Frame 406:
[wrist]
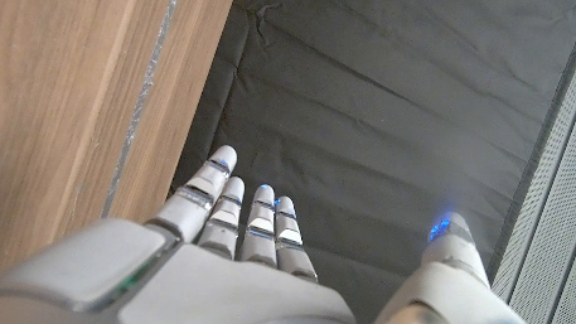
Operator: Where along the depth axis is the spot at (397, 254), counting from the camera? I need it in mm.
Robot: roughly 644mm
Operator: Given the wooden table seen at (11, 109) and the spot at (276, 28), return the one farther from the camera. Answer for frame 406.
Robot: the spot at (276, 28)
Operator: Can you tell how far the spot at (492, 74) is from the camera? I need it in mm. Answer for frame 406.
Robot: roughly 680mm
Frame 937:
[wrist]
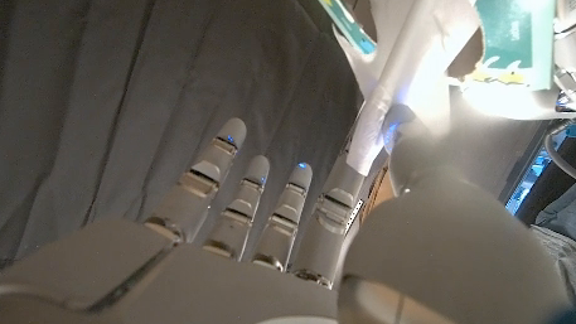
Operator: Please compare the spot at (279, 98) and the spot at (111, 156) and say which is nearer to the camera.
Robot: the spot at (111, 156)
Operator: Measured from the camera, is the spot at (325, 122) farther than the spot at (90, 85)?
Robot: yes
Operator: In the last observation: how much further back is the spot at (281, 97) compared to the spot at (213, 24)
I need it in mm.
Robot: roughly 166mm
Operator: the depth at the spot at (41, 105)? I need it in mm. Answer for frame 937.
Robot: roughly 545mm
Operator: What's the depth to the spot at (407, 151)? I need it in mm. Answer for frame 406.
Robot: roughly 651mm
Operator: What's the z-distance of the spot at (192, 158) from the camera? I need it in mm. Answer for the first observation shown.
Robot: roughly 596mm
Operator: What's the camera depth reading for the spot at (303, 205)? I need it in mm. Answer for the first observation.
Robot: roughly 620mm
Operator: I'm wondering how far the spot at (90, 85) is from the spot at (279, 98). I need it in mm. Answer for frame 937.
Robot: roughly 437mm
